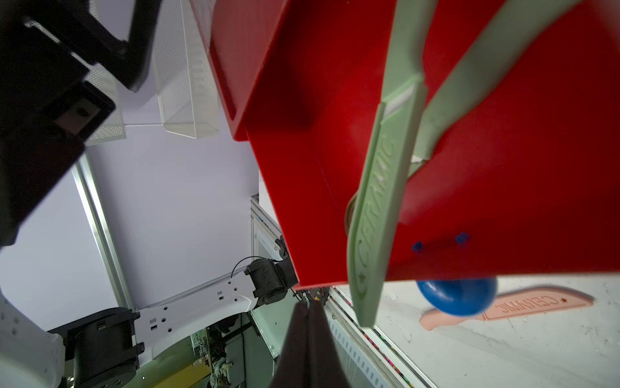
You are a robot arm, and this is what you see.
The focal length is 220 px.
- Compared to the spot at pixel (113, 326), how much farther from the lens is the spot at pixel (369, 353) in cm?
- Estimated 8.8 cm.
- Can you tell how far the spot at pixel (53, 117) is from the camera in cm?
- 10.7 cm from the camera.
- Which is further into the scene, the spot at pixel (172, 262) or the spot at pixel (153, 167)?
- the spot at pixel (172, 262)
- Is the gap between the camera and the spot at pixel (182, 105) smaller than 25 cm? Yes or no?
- No
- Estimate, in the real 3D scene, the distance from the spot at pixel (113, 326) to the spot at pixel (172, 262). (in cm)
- Looks like 37.9 cm.
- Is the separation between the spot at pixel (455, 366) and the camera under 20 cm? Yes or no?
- No
